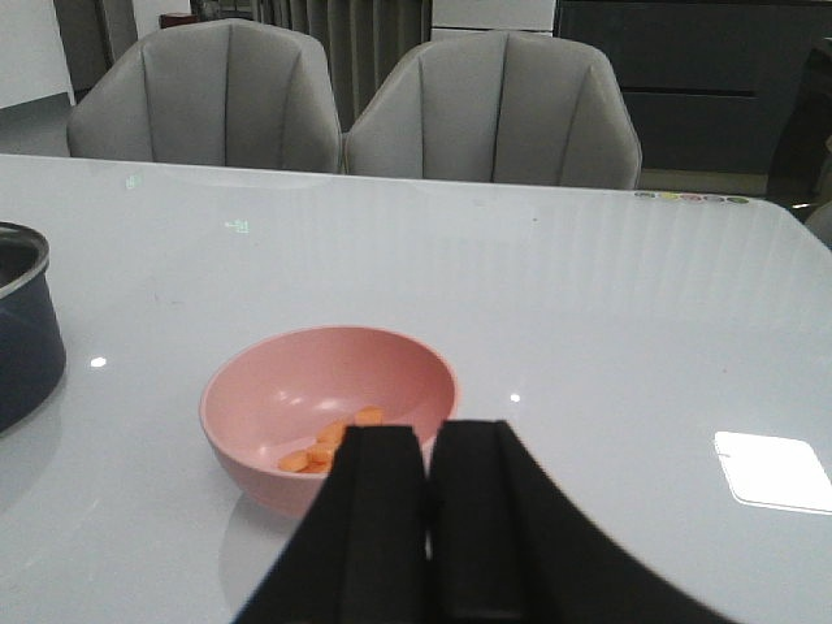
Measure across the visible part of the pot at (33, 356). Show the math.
Actual size ≈ 12.4 cm
Edge pixels: (33, 230), (33, 410)
Size in pixels = 410 − 230 = 180 px
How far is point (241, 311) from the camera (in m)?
0.541
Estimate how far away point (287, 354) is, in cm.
39.6
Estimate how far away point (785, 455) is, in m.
0.391
